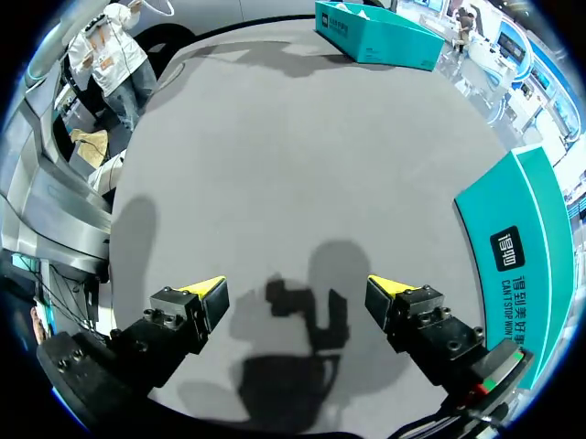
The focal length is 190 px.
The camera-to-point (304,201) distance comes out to 9.8 inches.
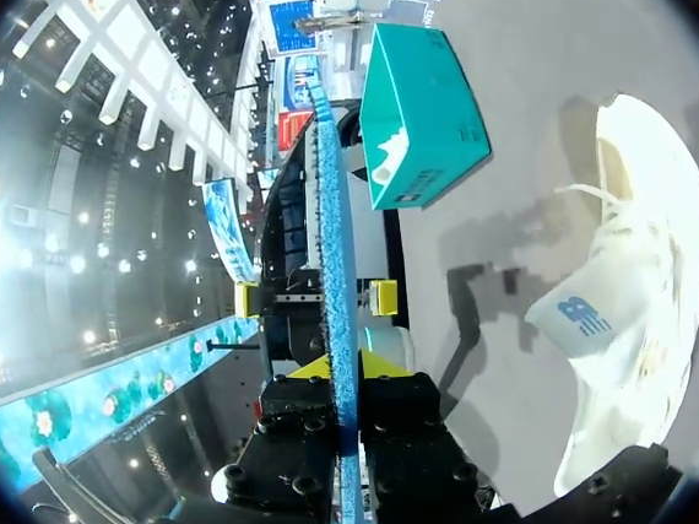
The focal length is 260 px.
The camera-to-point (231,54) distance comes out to 231.0 inches.
